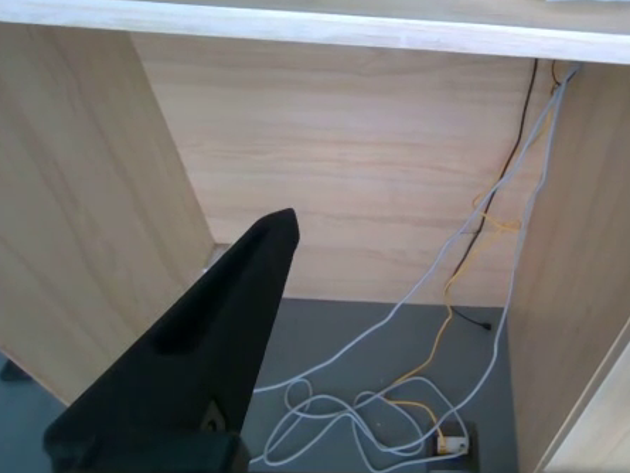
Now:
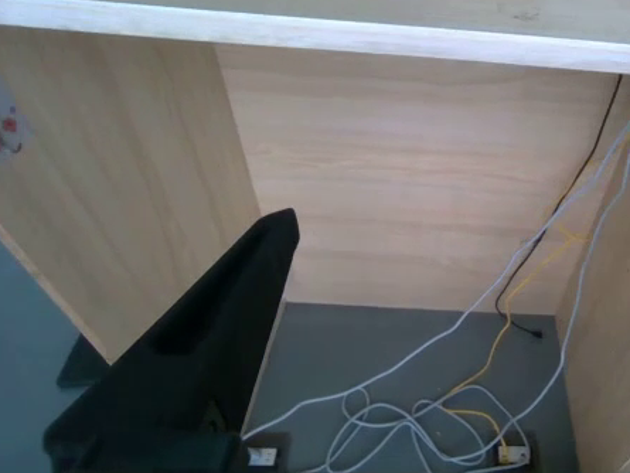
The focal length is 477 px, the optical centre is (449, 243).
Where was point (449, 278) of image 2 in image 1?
[395, 270]
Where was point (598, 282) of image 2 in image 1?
[532, 272]
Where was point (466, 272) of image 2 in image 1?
[411, 264]
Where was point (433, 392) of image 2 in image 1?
[376, 384]
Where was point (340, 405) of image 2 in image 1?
[282, 397]
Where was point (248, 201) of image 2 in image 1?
[184, 196]
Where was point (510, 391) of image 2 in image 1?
[451, 382]
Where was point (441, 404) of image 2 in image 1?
[383, 395]
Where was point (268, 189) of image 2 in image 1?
[204, 183]
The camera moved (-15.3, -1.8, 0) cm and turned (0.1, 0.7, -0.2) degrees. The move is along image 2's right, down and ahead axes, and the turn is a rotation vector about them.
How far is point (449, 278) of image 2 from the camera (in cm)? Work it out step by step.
Same point in image 1: (395, 270)
Lens distortion: small
With the camera's turn undone = (395, 270) rotated by (-0.1, -0.7, 0.2) degrees = (389, 271)
Shift in x = 389 - 449 = -60 px
Pixels from centre = 389 - 449 = -60 px
Depth = (focal length * move right - pixels from centre * move ahead) / shift = (477 * (-15.3) - (-60) * 0) / (-60) = (-7298.1 - 0) / (-60) = -7298.1 / (-60) = 121.6 cm
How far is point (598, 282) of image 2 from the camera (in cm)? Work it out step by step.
Same point in image 1: (532, 272)
Lens distortion: small
With the camera's turn undone = (532, 272) rotated by (-0.1, -0.7, 0.2) degrees = (526, 273)
Shift in x = 526 - 598 = -72 px
Pixels from centre = 526 - 449 = 77 px
Depth = (focal length * move right - pixels from centre * move ahead) / shift = (477 * (-15.3) - 77 * 0) / (-72) = (-7298.1 - 0) / (-72) = -7298.1 / (-72) = 101.4 cm
